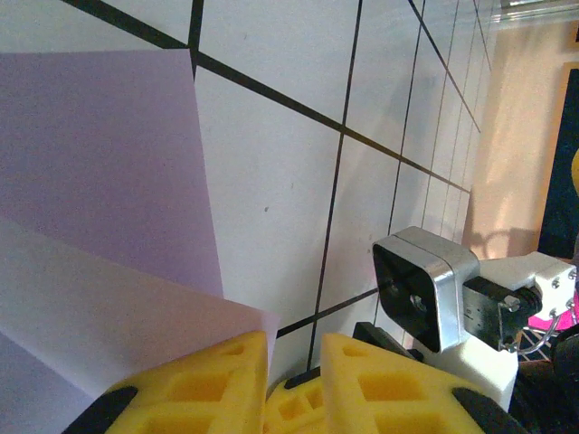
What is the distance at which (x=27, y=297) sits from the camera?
0.07m

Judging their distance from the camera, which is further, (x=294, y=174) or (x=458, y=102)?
(x=458, y=102)

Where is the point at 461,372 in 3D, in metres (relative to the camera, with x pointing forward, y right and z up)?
(0.153, 0.075, -0.066)

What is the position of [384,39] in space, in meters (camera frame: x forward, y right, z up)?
(0.210, 0.057, 0.107)

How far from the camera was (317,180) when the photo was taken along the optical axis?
6.73 inches

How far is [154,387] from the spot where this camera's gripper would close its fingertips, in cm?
3.9

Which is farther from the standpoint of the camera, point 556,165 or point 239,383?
point 556,165

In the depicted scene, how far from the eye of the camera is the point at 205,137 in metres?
0.11

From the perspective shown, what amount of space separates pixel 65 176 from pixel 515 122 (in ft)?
2.37

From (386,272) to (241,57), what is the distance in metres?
0.11

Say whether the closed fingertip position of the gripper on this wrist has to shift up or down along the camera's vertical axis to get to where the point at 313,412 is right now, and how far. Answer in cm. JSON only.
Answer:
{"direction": "down", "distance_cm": 4.6}

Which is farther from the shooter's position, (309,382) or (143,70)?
(309,382)

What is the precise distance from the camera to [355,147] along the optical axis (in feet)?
0.66

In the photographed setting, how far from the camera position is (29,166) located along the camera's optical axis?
73 mm

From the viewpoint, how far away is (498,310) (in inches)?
5.01

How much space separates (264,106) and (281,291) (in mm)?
80

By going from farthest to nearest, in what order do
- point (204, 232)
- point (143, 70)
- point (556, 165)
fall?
1. point (556, 165)
2. point (204, 232)
3. point (143, 70)

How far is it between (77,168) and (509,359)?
17.8cm

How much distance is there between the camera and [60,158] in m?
0.08

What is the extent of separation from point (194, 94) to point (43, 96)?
0.133 ft

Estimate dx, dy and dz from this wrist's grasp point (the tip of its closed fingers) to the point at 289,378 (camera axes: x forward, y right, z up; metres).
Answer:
(0.085, 0.000, -0.046)

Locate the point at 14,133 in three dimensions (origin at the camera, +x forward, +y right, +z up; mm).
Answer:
(70, -54, 17)

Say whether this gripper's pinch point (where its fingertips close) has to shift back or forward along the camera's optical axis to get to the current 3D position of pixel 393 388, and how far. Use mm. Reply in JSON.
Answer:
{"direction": "back", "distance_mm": 22}

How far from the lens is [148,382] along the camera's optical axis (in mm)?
66

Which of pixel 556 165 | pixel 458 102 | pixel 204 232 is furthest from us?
pixel 556 165

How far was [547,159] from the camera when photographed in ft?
1.96
